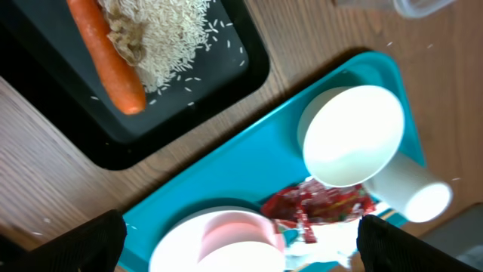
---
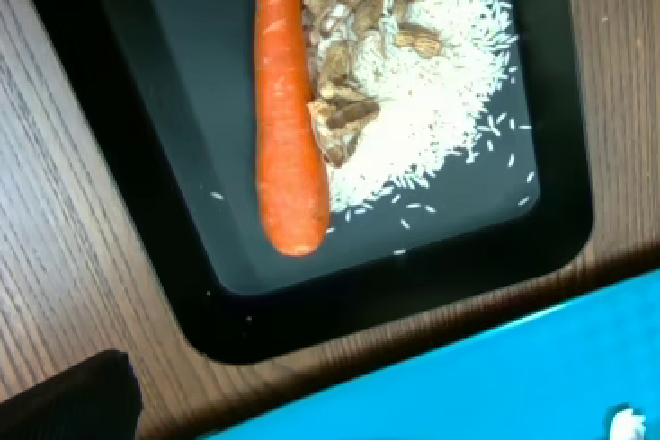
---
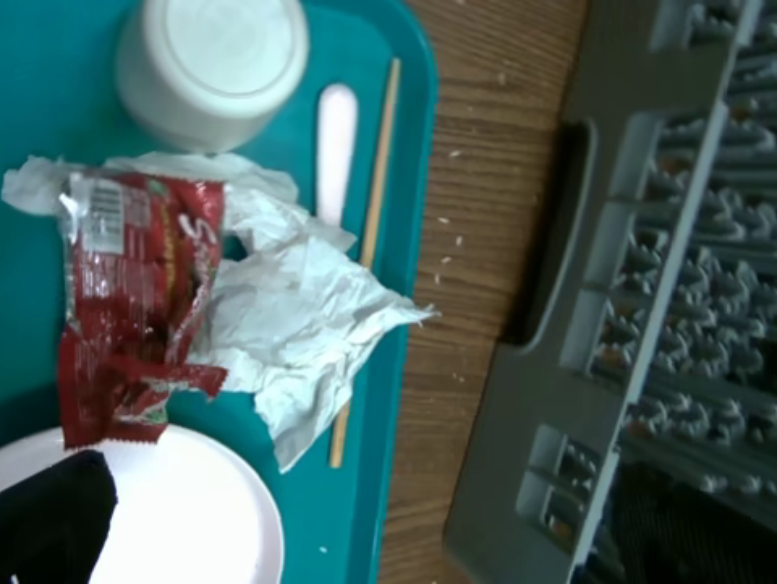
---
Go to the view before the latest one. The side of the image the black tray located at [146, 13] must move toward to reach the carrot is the right.
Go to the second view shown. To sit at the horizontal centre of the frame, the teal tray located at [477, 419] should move left.
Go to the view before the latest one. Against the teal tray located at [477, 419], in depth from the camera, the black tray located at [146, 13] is closer.
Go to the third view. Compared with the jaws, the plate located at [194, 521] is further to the left in the image.
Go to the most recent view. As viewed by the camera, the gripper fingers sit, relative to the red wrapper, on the right.
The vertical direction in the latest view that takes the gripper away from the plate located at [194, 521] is up.
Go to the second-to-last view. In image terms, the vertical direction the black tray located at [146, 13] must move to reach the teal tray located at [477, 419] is down.
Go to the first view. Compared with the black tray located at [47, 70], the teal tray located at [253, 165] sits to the right in the photo.
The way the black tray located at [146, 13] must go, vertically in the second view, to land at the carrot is down.
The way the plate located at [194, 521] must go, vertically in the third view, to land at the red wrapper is up.
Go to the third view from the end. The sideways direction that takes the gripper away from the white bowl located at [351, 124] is left.
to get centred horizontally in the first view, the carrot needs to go right.
